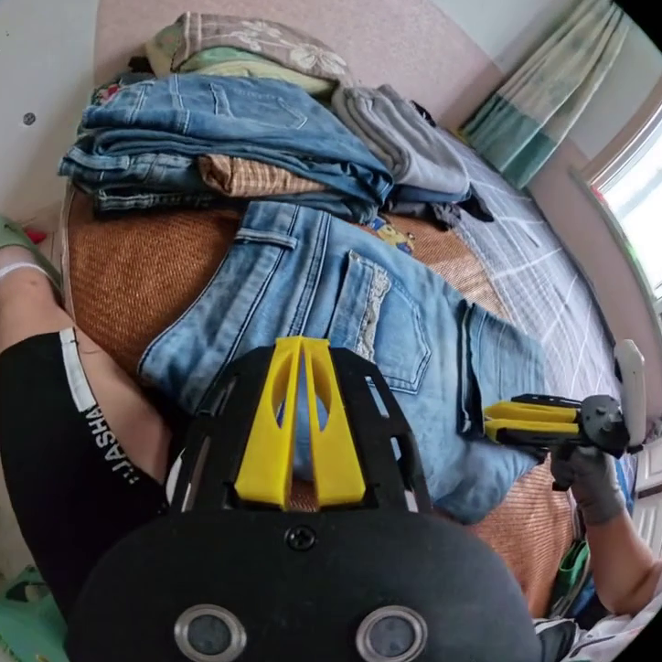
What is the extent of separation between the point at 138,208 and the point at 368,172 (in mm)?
469

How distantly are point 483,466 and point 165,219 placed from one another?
79.2 centimetres

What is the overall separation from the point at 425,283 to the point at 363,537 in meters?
0.57

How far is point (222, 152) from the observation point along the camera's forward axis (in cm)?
33.9

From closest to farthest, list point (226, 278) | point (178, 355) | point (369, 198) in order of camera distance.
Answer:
point (178, 355) → point (226, 278) → point (369, 198)

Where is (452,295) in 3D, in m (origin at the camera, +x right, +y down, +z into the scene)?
(0.295, -0.086, 0.590)

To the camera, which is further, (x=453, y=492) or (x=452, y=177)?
(x=452, y=177)

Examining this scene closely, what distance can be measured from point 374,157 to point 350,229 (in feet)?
0.77

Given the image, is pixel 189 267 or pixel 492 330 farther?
pixel 492 330

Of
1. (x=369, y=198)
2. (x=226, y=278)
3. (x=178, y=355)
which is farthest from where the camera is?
(x=369, y=198)

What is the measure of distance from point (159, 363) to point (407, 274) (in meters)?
0.47

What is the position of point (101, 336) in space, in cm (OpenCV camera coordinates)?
(-33.9, 0.4, 28.8)

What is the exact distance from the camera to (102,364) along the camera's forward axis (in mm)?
259

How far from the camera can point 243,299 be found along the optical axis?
0.34 meters

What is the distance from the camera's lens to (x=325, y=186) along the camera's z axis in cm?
47.5

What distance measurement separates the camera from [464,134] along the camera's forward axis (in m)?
2.08

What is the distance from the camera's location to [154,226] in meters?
0.37

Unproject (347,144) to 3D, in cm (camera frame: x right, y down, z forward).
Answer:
(4.7, -42.4, 50.0)

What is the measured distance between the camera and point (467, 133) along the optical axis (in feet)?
6.74

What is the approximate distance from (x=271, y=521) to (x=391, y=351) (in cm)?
37.4

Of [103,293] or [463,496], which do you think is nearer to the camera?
[103,293]

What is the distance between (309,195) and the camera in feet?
1.57

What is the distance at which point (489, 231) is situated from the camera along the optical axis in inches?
38.80
